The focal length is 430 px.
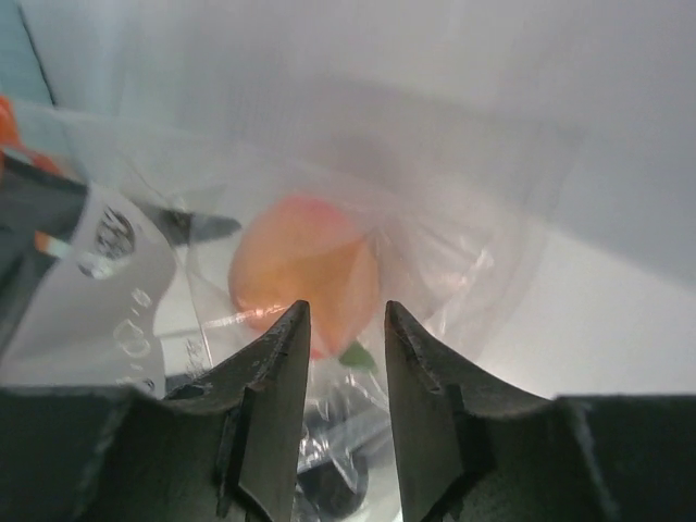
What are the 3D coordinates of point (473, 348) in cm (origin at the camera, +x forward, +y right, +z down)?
(20.2, 5.8, 4.2)

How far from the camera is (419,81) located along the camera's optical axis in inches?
7.84

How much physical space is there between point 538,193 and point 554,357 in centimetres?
7.1

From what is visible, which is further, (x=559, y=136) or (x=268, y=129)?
(x=268, y=129)

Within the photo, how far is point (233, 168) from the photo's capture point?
0.894ft

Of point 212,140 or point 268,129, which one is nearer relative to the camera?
point 268,129

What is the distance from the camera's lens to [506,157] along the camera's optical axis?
0.183 metres

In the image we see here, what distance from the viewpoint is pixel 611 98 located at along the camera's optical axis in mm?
159

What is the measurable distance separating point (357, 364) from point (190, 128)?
7.69 inches

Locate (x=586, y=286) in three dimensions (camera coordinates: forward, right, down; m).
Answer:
(0.172, 0.096, 0.010)

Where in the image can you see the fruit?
(305, 272)

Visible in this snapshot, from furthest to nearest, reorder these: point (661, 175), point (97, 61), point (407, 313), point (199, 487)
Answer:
1. point (97, 61)
2. point (661, 175)
3. point (407, 313)
4. point (199, 487)

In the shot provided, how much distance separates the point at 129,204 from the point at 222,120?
0.340 feet

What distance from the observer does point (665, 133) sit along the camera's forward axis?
0.498 feet

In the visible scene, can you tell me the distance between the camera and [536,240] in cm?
18.0

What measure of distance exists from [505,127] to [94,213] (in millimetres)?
180

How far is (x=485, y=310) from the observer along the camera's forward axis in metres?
0.197

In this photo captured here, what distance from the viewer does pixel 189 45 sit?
280mm
